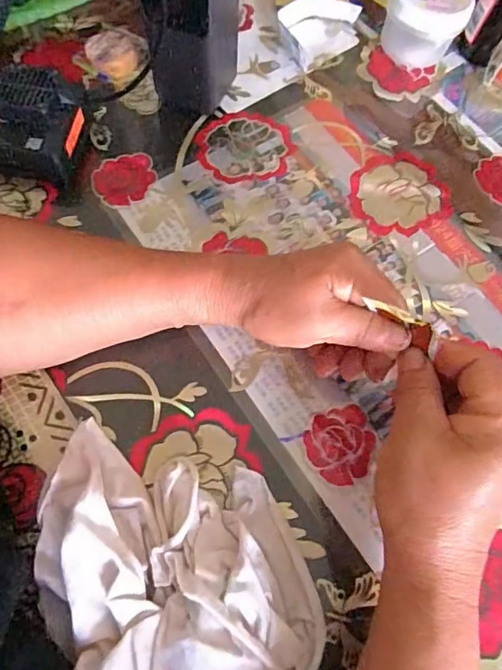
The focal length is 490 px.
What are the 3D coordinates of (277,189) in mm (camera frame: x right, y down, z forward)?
(21, -112, 371)

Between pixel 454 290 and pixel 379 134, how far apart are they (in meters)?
0.144

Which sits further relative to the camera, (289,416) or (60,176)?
(60,176)

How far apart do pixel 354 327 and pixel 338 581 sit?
0.142 m

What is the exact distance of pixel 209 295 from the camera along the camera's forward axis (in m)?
0.273

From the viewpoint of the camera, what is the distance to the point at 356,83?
40.9 cm

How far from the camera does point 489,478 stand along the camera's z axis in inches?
8.64

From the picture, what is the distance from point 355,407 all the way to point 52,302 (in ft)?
0.632

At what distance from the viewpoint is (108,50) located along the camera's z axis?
390mm

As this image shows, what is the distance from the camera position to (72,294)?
269mm

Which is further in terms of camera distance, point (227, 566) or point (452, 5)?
point (452, 5)

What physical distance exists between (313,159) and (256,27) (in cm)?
15.5

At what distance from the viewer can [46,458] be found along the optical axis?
0.952ft

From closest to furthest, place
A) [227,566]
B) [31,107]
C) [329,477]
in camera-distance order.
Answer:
[227,566] < [329,477] < [31,107]

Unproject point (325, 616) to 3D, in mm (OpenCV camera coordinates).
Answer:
(41, 152, 276)

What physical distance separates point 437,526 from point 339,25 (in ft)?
1.374

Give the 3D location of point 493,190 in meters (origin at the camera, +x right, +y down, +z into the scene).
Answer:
(0.192, -0.115, 0.383)

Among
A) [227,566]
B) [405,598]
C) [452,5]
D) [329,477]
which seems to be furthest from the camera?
[452,5]

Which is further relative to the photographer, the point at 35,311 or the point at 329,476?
the point at 329,476

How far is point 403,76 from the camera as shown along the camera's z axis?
41.5 cm

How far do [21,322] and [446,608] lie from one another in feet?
0.805

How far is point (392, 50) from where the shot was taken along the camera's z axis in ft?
1.368

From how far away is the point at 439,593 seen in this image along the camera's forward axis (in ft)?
0.706
